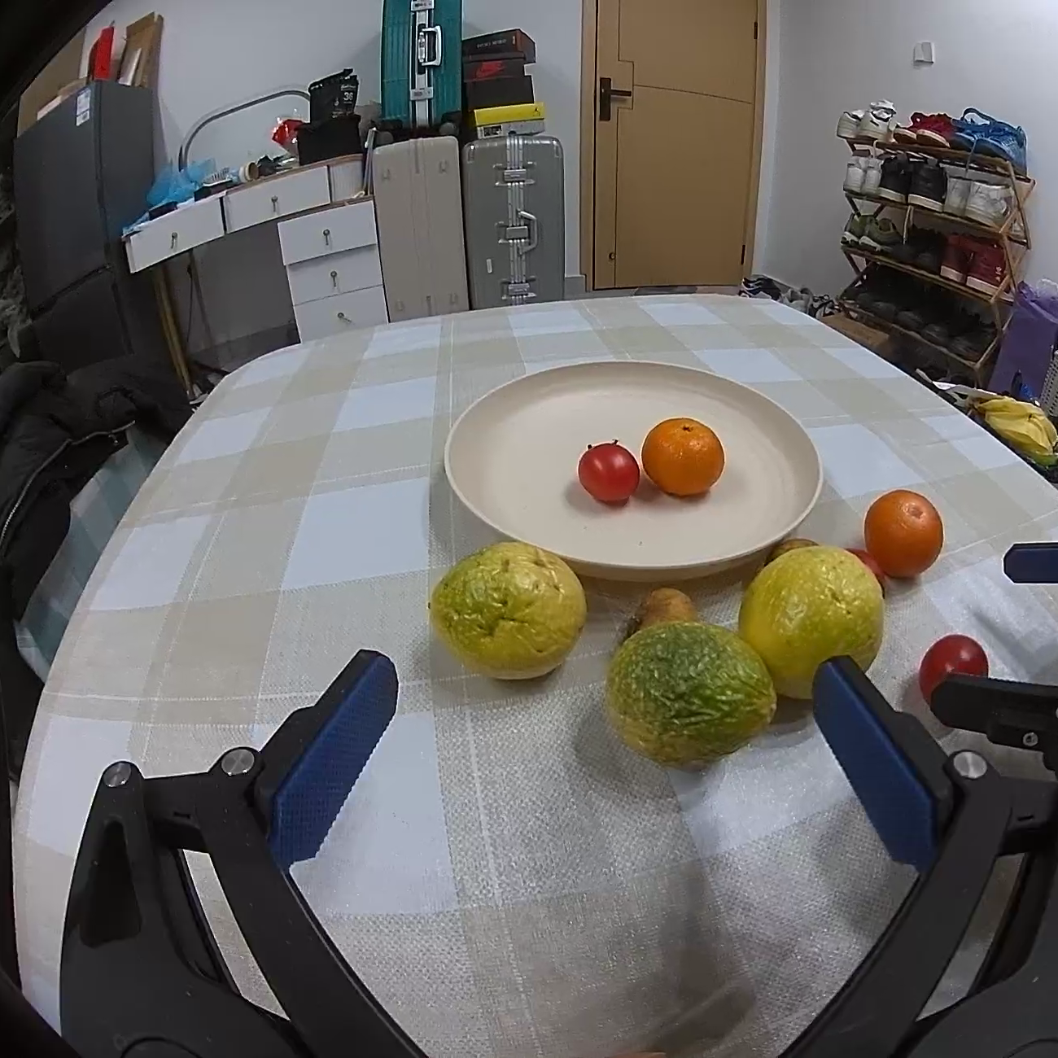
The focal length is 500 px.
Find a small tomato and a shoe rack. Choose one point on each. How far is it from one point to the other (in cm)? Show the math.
Small tomato: at (608, 472), depth ~ 28.1 cm
Shoe rack: at (933, 228), depth ~ 139.6 cm
Gap across the image ~ 166.2 cm
Depth gap = 139.6 - 28.1 = 111.5 cm
Total distance = sqrt(gap across the image**2 + depth gap**2) = sqrt(166.2**2 + 111.5**2) = 200.1 cm
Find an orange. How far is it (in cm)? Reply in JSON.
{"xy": [683, 455], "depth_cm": 28.1}
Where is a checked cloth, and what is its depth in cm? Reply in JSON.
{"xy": [290, 505], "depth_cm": 29.4}
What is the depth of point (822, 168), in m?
2.182
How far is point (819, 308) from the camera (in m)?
2.148
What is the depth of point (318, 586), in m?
0.239
